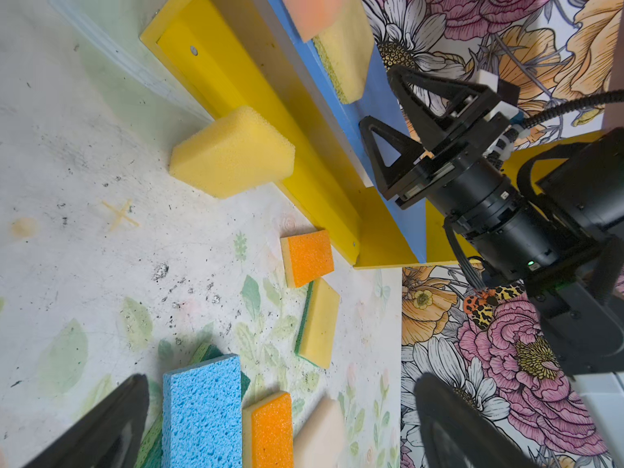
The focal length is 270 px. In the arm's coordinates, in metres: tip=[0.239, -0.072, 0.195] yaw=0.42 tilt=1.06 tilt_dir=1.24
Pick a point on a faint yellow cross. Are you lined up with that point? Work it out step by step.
Faint yellow cross: pixel (120, 214)
Spot straight below the gripper: (90, 344)
Offset right in the picture: about 0.009 m
Offset up in the picture: about 0.099 m
Picture right, in the arm's axes = (cos(yaw), sin(yaw)) = (cos(0.42), sin(0.42)) = (0.913, 0.408)
Picture up, in the arm's axes = (-sin(yaw), cos(yaw)) = (-0.408, 0.913)
Move = offset right * picture right + offset up * picture up = 0.009 * (0.913, 0.408) + 0.099 * (-0.408, 0.913) = (-0.032, 0.094) m
Goal = tip + move = (0.239, -0.072) + (-0.032, 0.094) = (0.207, 0.022) m
Distance to move = sqrt((-0.032)^2 + 0.094^2) = 0.099 m
Lined up (within 0.02 m)? 0.099 >= 0.02, so no
